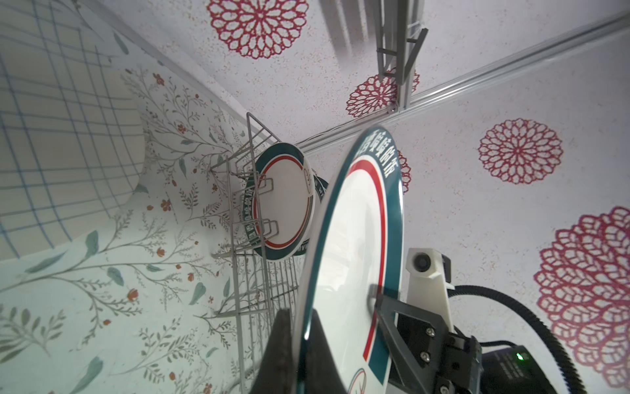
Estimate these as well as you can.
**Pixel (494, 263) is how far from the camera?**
57.0 centimeters or so.

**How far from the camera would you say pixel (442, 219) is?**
That's 63.4 centimeters.

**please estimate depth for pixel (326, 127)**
Around 74.4 centimeters.

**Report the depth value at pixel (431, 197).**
Close to 65.3 centimeters.

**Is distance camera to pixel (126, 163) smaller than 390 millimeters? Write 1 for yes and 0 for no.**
1

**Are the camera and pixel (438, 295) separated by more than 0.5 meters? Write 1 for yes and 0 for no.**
0

